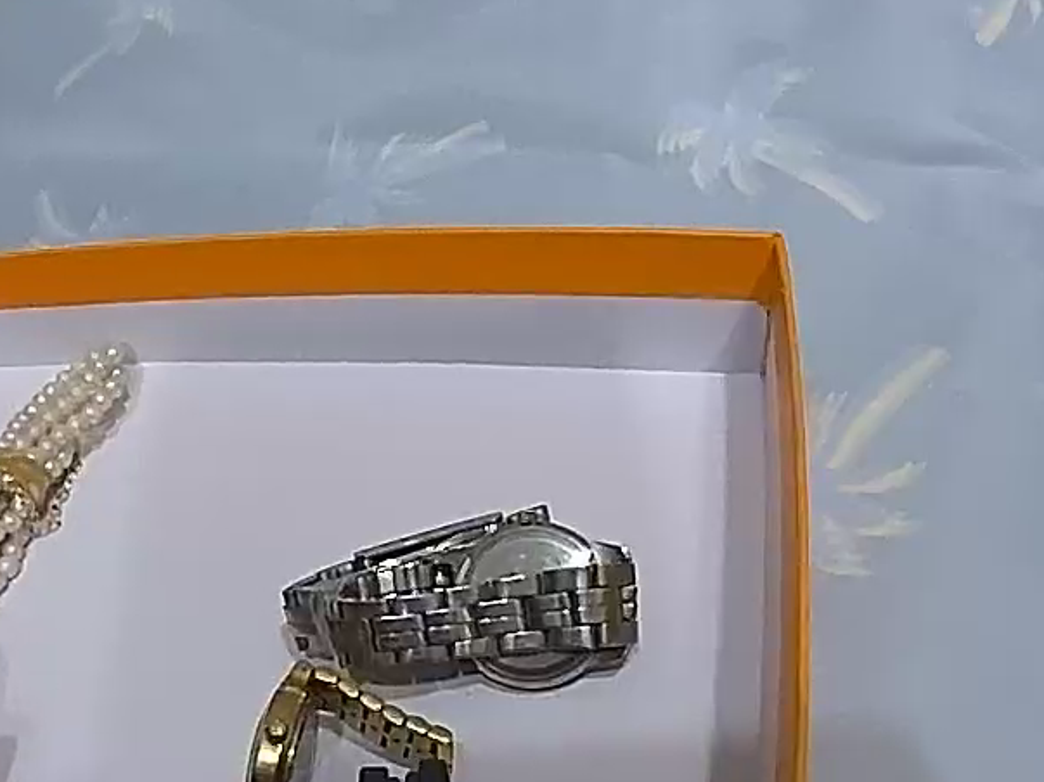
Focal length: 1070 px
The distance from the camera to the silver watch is 15 cm.
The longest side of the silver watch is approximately 5 cm.
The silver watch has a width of 2 cm.
